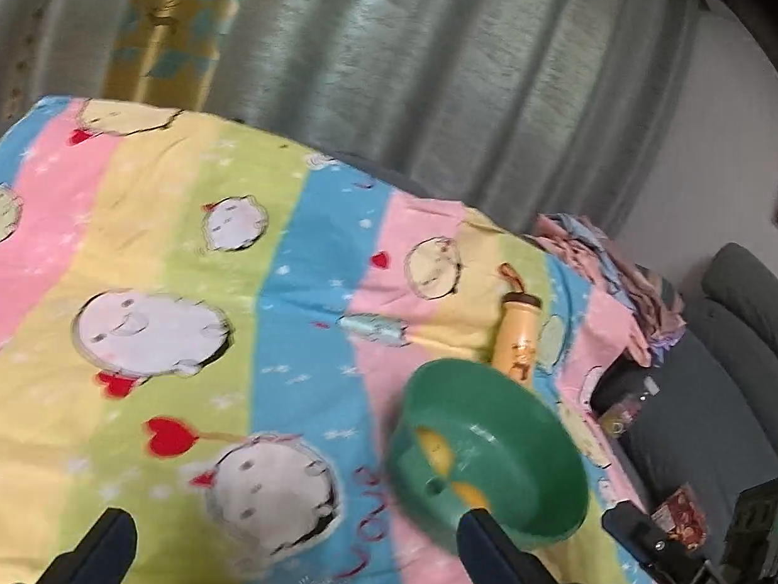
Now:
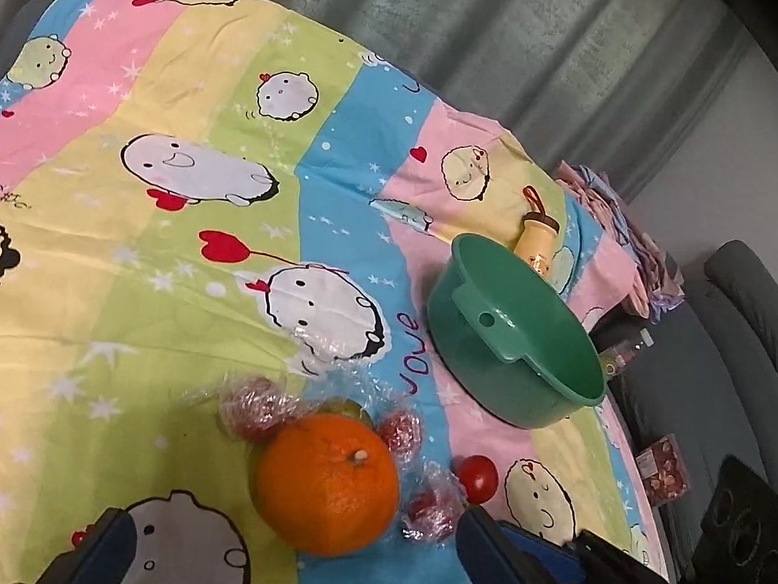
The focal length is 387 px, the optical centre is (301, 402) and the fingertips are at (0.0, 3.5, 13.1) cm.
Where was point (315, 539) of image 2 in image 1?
out of view
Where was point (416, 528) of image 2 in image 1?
out of view
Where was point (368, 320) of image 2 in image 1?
[320, 490]
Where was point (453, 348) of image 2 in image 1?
[411, 505]
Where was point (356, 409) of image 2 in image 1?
out of view
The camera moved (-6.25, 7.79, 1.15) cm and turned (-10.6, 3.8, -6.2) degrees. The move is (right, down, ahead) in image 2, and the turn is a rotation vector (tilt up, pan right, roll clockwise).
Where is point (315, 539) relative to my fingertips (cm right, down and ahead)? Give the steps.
Match in image 1: out of view, so can't triangulate
Depth by eye ≈ 14.5 cm
Right of the camera ≈ 0.5 cm
Down from the camera ≈ 5.4 cm
From the fingertips = (right, down, depth) − fingertips = (0.5, 5.4, 14.5) − (0.0, 3.5, 13.1) = (0.5, 1.9, 1.4) cm
Between the fingers? no
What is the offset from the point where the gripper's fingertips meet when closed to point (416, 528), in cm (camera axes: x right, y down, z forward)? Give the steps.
Match in image 1: out of view, so can't triangulate
Depth by eye ≈ 18.9 cm
Right of the camera ≈ 6.0 cm
Down from the camera ≈ 6.6 cm
From the fingertips = (right, down, depth) − fingertips = (6.0, 6.6, 18.9) − (0.0, 3.5, 13.1) = (6.0, 3.1, 5.8) cm
Between the fingers? no
